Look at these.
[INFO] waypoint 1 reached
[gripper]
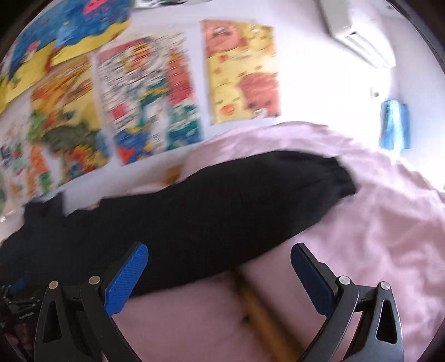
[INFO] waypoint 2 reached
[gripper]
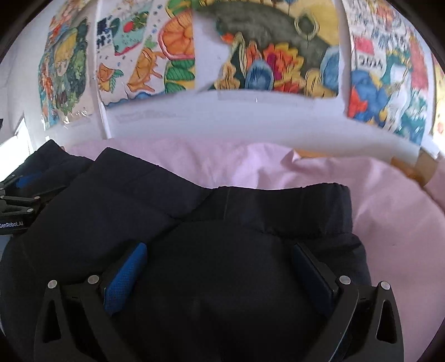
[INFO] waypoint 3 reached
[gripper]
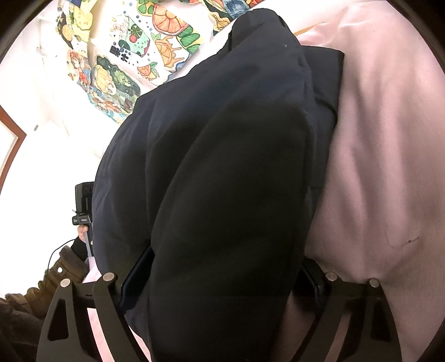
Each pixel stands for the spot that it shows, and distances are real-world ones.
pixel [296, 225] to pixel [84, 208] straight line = 50.2 centimetres
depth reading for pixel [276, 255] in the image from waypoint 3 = 6.4 centimetres
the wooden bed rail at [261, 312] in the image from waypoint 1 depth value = 15.0 centimetres
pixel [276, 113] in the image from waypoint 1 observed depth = 53.6 centimetres
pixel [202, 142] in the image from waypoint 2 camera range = 26.4 centimetres
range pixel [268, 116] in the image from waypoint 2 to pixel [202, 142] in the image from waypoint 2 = 13.0 centimetres
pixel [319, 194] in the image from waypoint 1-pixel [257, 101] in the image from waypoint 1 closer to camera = pixel [319, 194] in the image from waypoint 1
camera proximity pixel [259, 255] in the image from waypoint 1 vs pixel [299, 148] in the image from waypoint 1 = pixel [259, 255] in the image from waypoint 1
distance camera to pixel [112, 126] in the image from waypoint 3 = 90.6 centimetres
